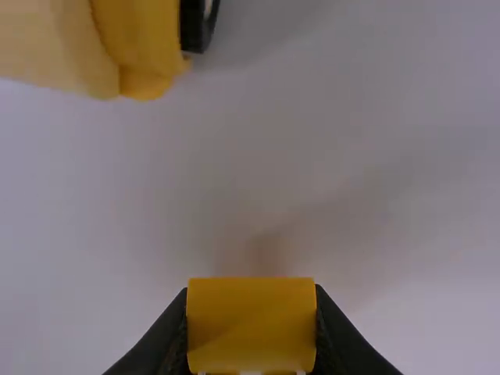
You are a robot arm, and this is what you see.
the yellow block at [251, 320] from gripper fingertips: 1 inch.
